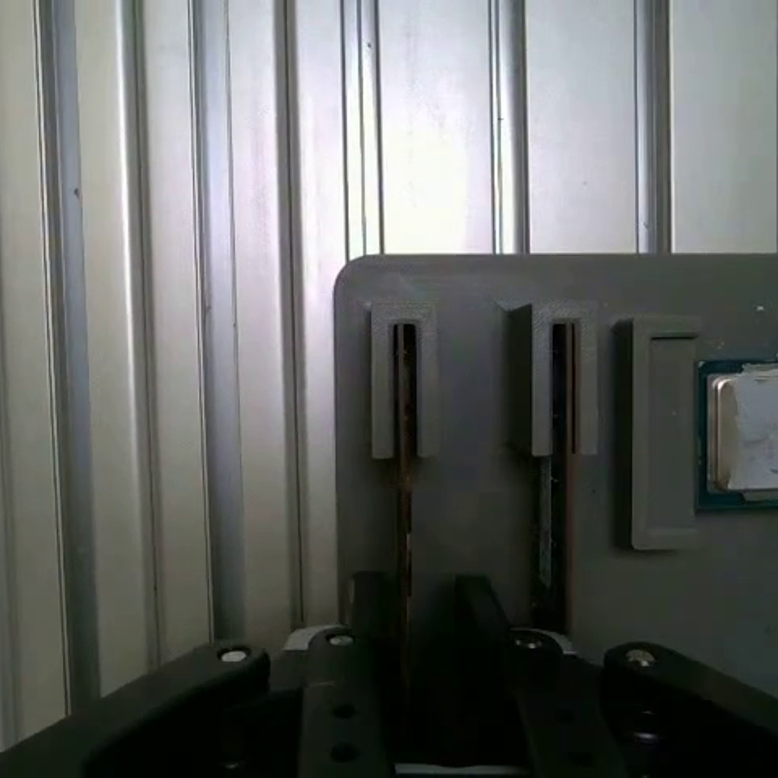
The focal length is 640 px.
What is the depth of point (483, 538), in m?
0.16
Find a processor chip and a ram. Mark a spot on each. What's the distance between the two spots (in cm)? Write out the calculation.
Processor chip: at (772, 428), depth ≈ 15.5 cm
Ram: at (406, 422), depth ≈ 14.4 cm
Difference across the image ≈ 9.0 cm
Depth difference = 15.5 - 14.4 = 1.1 cm
Straight-line distance = √(difference across the image² + depth difference²) = √(9.0² + 1.1²) = 9.1 cm
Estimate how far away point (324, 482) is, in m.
0.17
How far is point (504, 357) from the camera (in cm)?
16.2
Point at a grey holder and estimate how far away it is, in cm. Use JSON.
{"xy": [472, 292], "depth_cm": 16.3}
